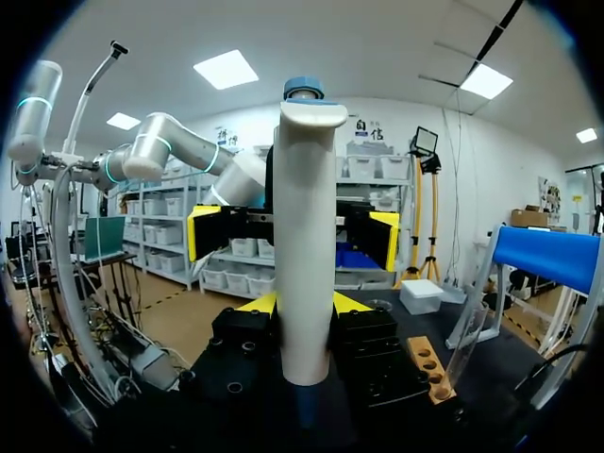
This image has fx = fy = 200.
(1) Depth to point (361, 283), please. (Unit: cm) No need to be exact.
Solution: 202
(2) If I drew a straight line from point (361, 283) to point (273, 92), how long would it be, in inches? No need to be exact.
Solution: 103
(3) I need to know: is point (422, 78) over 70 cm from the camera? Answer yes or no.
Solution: yes
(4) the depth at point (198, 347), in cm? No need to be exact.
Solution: 115
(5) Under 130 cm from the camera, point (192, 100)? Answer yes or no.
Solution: no
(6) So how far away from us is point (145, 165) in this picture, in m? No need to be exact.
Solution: 0.37
